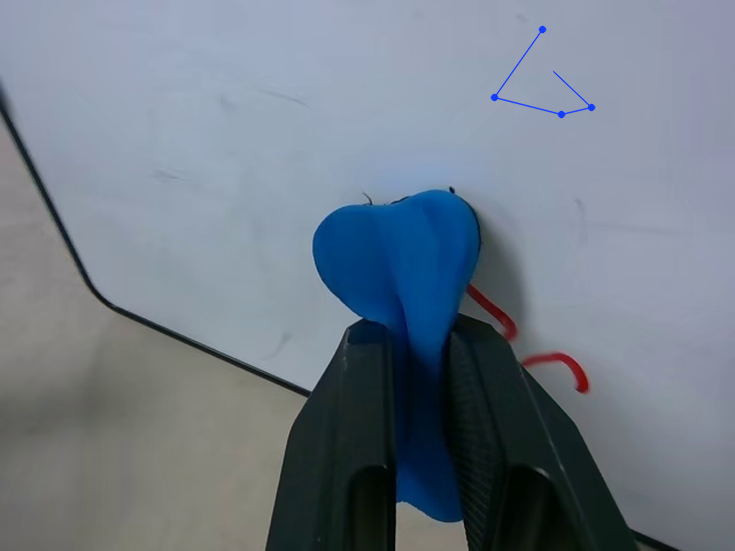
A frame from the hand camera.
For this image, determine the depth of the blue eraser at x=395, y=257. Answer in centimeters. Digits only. 9.0
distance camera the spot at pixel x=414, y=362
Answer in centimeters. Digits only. 9.0
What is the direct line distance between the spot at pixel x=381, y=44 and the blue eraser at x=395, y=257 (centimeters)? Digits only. 4.0
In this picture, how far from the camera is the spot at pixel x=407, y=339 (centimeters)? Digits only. 9.1
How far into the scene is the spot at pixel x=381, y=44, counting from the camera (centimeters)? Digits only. 8.2
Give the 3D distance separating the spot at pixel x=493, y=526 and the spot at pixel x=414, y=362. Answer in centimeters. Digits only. 3.3
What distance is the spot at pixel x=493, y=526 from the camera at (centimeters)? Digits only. 6.3
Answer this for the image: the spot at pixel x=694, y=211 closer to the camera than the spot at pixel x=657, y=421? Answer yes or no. Yes.
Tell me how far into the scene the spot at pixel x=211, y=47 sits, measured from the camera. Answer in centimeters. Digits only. 9.7
